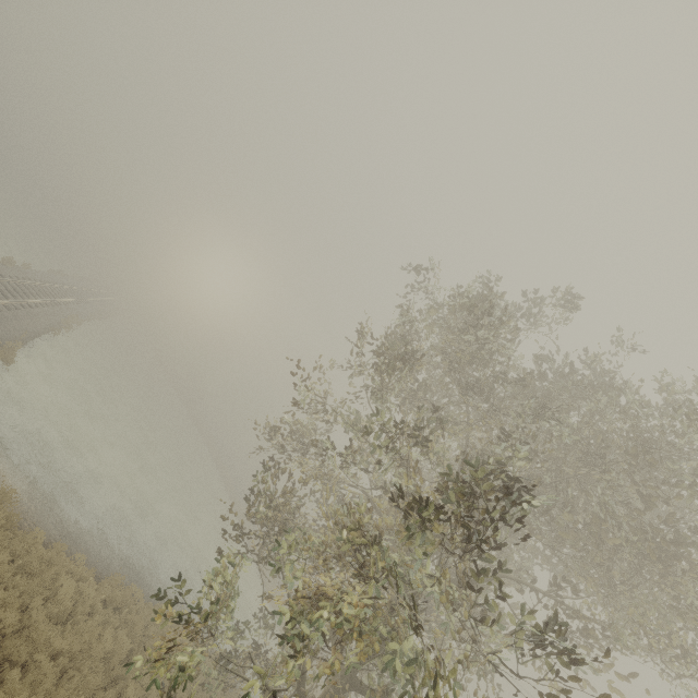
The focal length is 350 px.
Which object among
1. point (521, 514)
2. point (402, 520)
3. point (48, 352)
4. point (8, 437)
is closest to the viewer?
point (521, 514)

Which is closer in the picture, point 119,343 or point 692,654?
point 692,654

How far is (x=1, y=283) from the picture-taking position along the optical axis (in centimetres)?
2109

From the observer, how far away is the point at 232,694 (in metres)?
14.6

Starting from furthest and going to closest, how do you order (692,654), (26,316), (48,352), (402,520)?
1. (48,352)
2. (26,316)
3. (692,654)
4. (402,520)

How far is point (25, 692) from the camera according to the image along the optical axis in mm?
7453

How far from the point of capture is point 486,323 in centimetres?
972

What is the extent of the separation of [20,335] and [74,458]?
27.6ft

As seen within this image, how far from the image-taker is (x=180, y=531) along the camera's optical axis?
23078 millimetres

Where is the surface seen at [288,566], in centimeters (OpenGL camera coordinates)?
(-92, -331, -531)

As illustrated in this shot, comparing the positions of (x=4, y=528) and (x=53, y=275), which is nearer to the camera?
(x=4, y=528)

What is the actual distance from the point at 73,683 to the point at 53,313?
27.3 meters

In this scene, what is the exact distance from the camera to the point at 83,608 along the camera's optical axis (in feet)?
34.9

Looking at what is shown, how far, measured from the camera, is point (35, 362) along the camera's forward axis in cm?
2138

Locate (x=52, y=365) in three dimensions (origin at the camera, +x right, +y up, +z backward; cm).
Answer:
(-2004, -114, -2362)

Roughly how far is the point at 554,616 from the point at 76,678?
1126 cm

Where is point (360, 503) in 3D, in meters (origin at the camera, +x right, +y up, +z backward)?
(0.19, -2.56, -5.79)

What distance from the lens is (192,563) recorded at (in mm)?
21203

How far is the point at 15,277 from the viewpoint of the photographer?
24.5m
